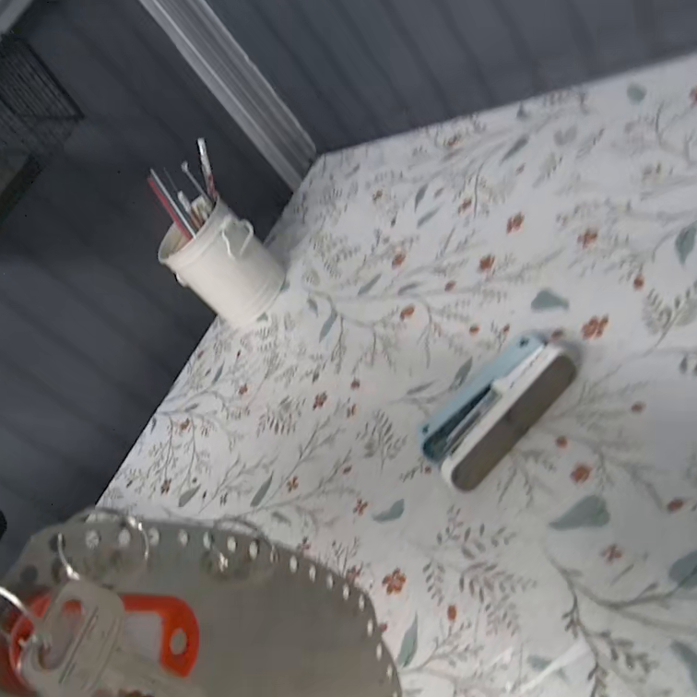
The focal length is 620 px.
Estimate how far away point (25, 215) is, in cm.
72.1
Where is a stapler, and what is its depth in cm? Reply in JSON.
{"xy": [518, 383], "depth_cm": 38.0}
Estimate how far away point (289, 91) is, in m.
0.826
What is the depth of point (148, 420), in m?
0.832
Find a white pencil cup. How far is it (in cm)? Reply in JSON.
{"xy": [223, 261], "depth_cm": 67.8}
